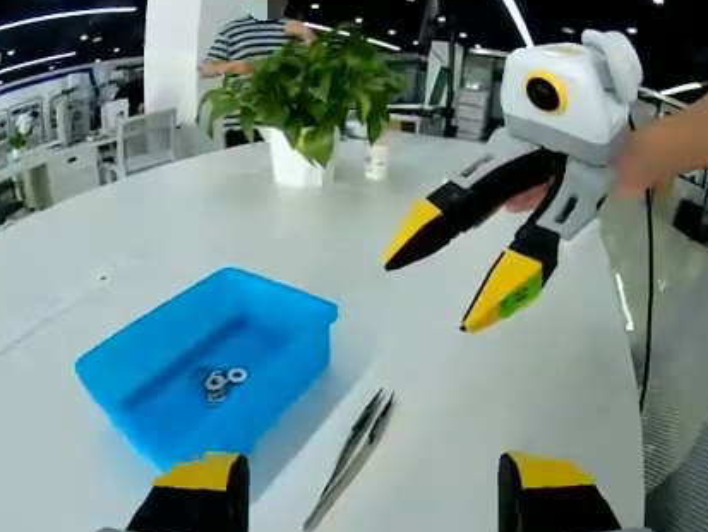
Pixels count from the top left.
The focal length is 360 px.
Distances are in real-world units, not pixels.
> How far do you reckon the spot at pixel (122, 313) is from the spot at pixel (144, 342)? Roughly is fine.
~0.12 metres
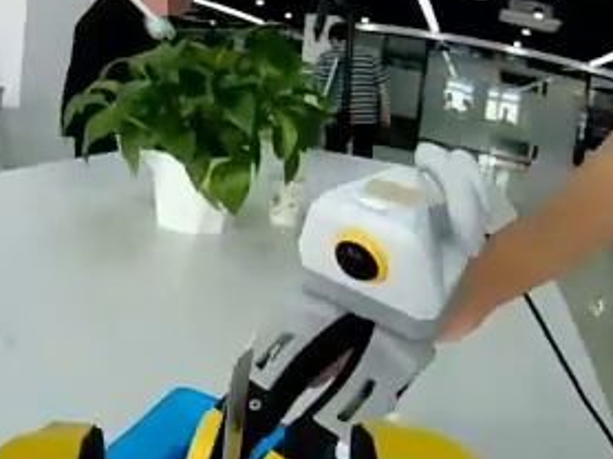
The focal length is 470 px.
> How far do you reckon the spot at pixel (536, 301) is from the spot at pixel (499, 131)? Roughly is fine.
~5.34 metres
